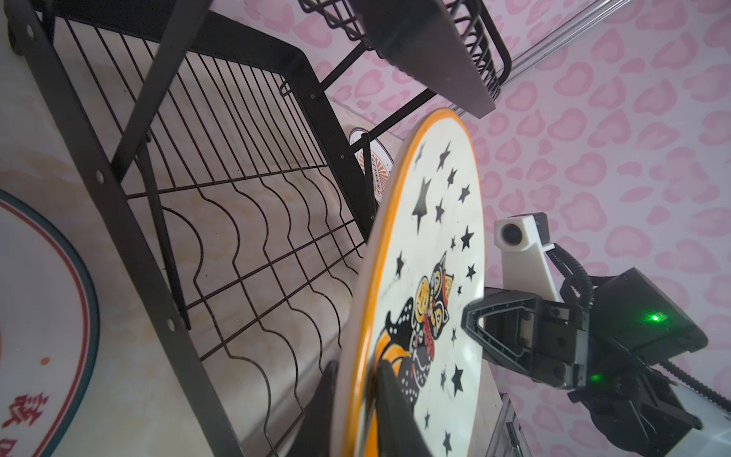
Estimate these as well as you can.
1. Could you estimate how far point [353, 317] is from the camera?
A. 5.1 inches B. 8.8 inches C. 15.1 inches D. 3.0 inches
D
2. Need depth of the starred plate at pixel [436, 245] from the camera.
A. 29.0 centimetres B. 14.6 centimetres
B
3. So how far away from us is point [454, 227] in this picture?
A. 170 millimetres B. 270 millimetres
A
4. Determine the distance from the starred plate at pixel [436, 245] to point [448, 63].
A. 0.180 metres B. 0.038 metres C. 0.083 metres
C
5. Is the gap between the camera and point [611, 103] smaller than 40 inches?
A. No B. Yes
B
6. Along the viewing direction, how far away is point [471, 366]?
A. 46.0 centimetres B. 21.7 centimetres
B
